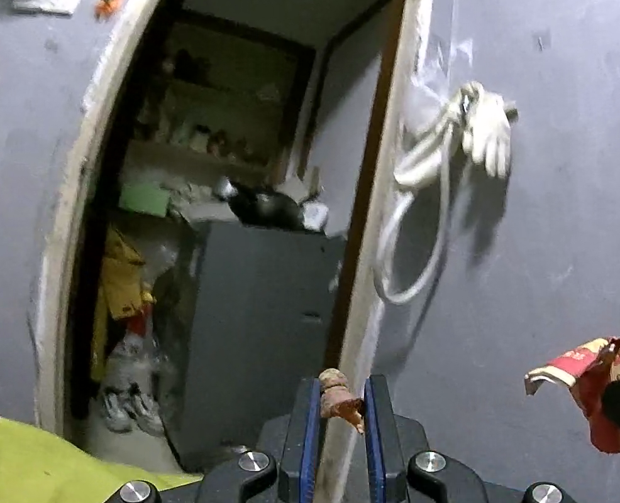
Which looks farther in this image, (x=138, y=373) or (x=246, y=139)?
(x=246, y=139)

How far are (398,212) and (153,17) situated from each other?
0.776 meters

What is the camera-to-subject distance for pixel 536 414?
0.553 meters

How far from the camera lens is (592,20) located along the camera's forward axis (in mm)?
546

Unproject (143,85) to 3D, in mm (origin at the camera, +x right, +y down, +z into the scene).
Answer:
(-855, -862, 1711)

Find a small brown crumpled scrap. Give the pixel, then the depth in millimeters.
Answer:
(337, 400), 113 millimeters

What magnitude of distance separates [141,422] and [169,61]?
183.0cm

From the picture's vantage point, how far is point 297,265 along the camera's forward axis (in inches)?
49.00

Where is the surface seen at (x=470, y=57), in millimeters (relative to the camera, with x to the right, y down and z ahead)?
(429, -550, 905)

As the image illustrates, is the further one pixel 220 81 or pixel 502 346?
pixel 220 81

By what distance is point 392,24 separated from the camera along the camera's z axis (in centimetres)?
105.3

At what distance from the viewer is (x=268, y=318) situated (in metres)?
1.200

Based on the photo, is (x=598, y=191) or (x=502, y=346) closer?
(x=598, y=191)

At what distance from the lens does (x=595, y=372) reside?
11.8cm

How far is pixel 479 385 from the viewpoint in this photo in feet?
2.281

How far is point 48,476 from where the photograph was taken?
26.3cm

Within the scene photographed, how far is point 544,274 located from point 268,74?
1966 millimetres

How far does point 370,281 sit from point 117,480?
72.9 centimetres
